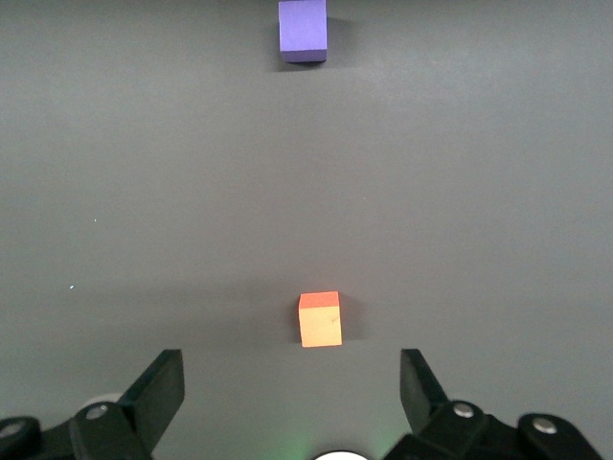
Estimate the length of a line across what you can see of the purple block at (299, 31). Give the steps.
Physical size ≈ 6.0 cm
Endpoints: (280, 31), (326, 31)
Apparent size = 326 − 280 = 46 px
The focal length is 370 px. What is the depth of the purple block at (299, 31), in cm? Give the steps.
Distance = focal length × physical size ÷ apparent size = 370 × 6.0 ÷ 46 = 48.3 cm
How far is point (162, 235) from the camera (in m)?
0.60
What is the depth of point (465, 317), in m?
0.60
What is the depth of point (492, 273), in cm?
58.8
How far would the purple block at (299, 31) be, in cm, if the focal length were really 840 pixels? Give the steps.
Distance = focal length × physical size ÷ apparent size = 840 × 6.0 ÷ 46 = 109.6 cm
